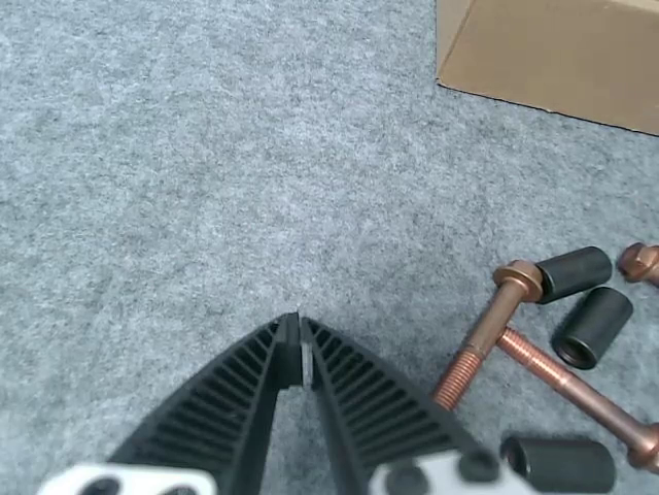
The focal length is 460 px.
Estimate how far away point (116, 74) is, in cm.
22.5
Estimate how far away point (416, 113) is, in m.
0.25
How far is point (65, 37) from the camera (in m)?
0.23
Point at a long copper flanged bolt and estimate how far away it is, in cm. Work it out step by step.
Pixel: (518, 281)
Endpoints: (434, 390), (534, 264)
Span in the image = √((534 - 434)² + (390 - 264)²) = 161 px
Actual span ≈ 6.8 cm
Distance from the camera = focal length × actual span / span in the image = 460 × 6.8 / 161 = 19.4 cm
